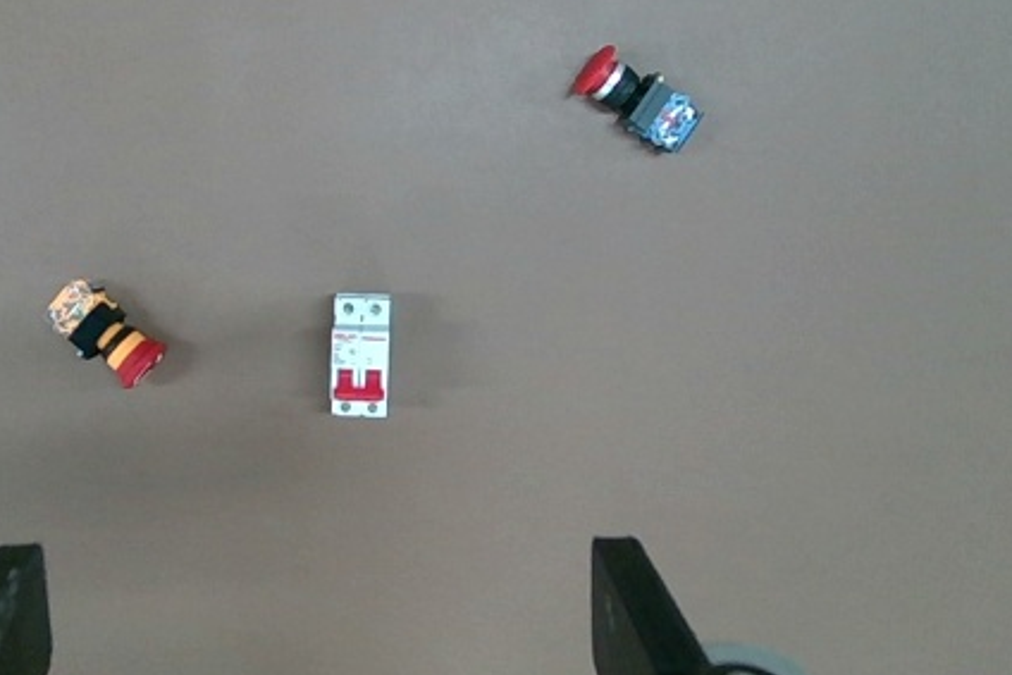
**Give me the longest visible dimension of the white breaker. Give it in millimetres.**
77 millimetres.

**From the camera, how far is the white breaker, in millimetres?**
571 millimetres.

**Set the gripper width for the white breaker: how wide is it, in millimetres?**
37 millimetres.

